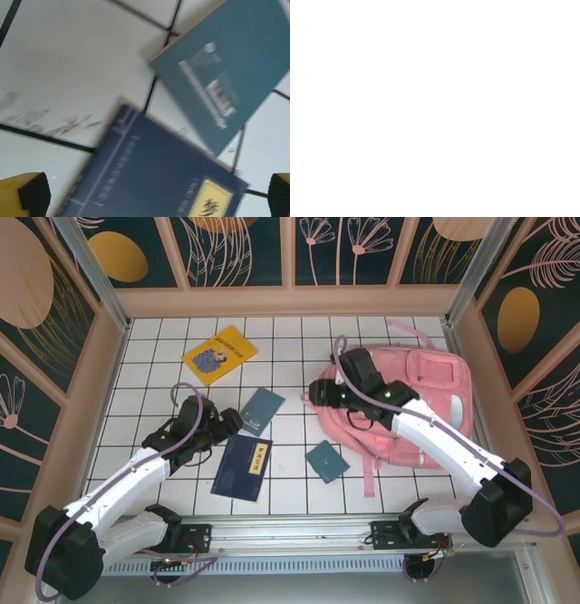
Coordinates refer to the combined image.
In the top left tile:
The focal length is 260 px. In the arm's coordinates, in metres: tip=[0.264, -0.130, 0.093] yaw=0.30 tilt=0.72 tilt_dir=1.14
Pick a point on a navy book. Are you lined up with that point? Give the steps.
Navy book: pixel (144, 188)
Where the gripper would land if it went straight down: (95, 151)
Offset right in the image ≈ 0.033 m
Offset up in the image ≈ -0.027 m
Image right, in the arm's axes = (cos(yaw), sin(yaw)) = (cos(0.30), sin(0.30)) = (0.955, 0.296)
Image up, in the arm's axes = (-sin(yaw), cos(yaw)) = (-0.296, 0.955)
Move = offset right × image right + offset up × image up = 0.033 × (0.955, 0.296) + (-0.027) × (-0.296, 0.955) = (0.040, -0.016) m
Target = tip + move = (0.264, -0.130) + (0.040, -0.016) = (0.304, -0.146) m
Distance to move = √(0.040² + (-0.016)²) = 0.043 m
Lined up (within 0.02 m)? 0.043 ≥ 0.02, so no
